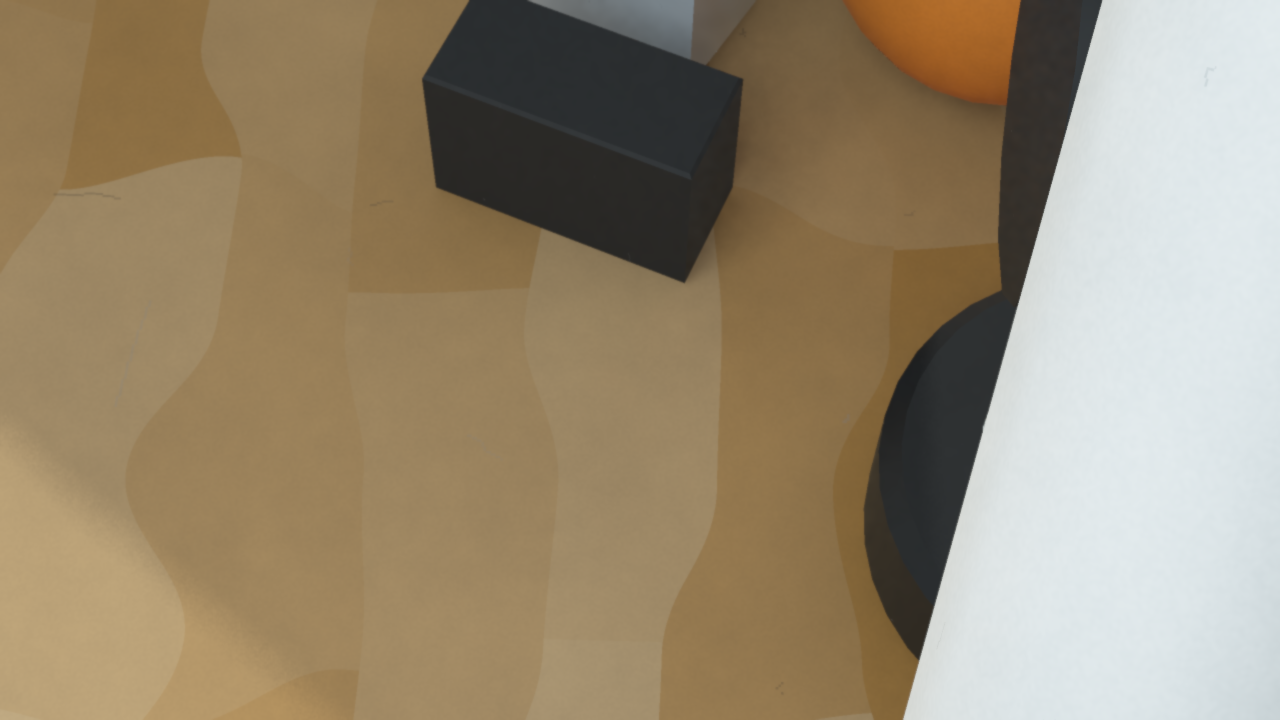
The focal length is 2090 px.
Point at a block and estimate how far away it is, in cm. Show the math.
Position in the image: (583, 132)
Edges: (427, 70), (731, 188)
Apparent size = √((731 − 427)² + (188 − 70)²) = 326 px
Actual size ≈ 7.3 cm
Distance from the camera = focal length × actual size / apparent size = 2090 × 7.3 / 326 = 46.8 cm
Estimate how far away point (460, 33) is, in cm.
44.1
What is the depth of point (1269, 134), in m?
0.191
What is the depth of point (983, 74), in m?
0.448
